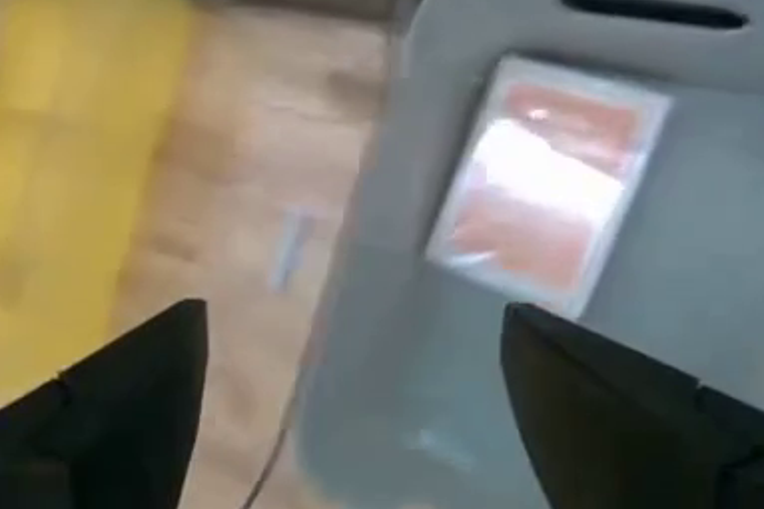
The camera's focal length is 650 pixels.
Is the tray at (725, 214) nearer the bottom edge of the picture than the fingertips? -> No.
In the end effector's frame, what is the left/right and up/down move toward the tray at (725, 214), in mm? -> 149 mm right, then 28 mm down.
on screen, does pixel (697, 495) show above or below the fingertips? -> Below.
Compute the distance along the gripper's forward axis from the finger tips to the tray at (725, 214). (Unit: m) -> Approximately 0.129 m.
